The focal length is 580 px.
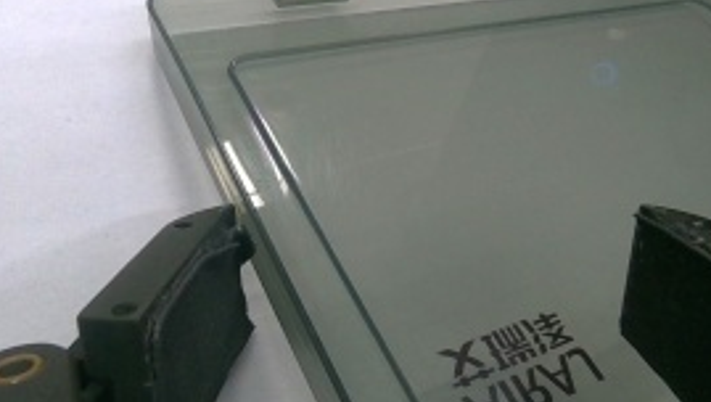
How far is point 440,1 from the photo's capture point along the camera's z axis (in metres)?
0.17

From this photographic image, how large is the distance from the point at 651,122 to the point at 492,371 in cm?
10.7

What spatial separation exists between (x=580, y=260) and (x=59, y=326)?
0.329ft

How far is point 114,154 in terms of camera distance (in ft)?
0.39

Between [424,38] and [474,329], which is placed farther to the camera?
[424,38]

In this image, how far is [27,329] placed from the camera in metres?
0.10

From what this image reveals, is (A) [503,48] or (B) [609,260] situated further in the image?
(A) [503,48]

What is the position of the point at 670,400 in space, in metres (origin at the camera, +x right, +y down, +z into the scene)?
(0.057, 0.036, 0.099)

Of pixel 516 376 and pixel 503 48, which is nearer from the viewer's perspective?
pixel 516 376

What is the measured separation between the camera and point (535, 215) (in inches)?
4.92

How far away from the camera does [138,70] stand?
5.19 inches

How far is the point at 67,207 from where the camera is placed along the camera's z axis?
0.362 ft

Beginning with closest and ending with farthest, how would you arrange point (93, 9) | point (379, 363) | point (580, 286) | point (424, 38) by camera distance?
point (379, 363) < point (580, 286) < point (93, 9) < point (424, 38)

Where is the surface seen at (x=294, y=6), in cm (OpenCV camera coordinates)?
(-1.5, -4.8, 14.6)

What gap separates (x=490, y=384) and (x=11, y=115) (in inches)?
4.18

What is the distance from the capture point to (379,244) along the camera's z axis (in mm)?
106

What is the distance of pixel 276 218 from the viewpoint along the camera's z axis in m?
0.10

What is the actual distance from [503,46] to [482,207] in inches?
2.62

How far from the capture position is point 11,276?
10.1cm

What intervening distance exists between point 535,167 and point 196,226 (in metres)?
0.09

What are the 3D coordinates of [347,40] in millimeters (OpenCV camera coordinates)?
(-2, -40, 148)

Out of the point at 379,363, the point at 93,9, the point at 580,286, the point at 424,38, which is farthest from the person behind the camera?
the point at 424,38

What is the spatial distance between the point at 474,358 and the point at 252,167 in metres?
0.05
